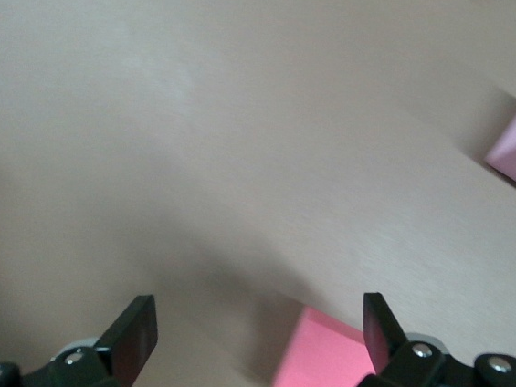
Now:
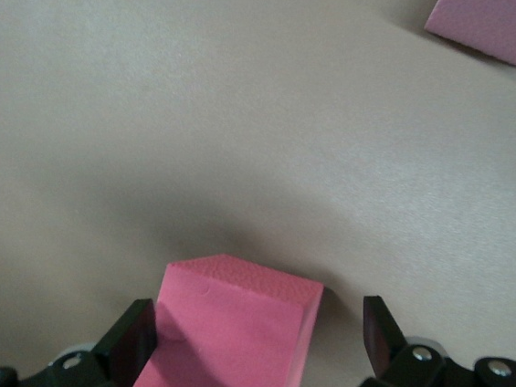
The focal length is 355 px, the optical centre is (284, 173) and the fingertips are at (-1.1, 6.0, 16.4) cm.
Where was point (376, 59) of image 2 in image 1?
[447, 177]
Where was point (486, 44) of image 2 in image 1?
out of view
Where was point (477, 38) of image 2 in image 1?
out of view
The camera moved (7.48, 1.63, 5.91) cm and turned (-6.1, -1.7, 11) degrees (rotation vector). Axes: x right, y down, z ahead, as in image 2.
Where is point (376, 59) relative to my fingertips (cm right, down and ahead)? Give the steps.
Same point in image 1: (447, 177)
Lens distortion: small
Corrected for the turn = (447, 177) rotated by (6.1, 1.7, -11) degrees = (456, 106)
Parallax in x = 456 - 376 = 80 px
Pixels from centre = 456 - 284 = 172 px
Depth = (focal length * move right - pixels from centre * move ahead) / parallax = (355 * 7.48 - 172 * 5.91) / 80 = (2655.4 - 1016.52) / 80 = 1638.88 / 80 = 20.5 cm
Right of the camera = (x - centre x) * depth / focal length = (376 - 284) * 20.5 / 355 = 5.3 cm
Down from the camera = (y - centre y) * depth / focal length = (59 - 173) * 20.5 / 355 = -6.6 cm
Offset = (right, down, depth) - fingertips = (5.3, -6.6, 20.5) - (-1.1, 6.0, 16.4) = (6.4, -12.6, 4.1) cm
Is that point where the fingertips would close? no
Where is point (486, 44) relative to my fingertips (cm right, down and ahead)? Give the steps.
Same point in image 1: out of view, so can't triangulate
Estimated depth: about 18.8 cm
Right of the camera: about 10.8 cm
Down from the camera: about -7.0 cm
Offset = (right, down, depth) - fingertips = (10.8, -7.0, 18.8) - (-1.1, 6.0, 16.4) = (11.9, -13.0, 2.4) cm
Is that point where the fingertips would close? no
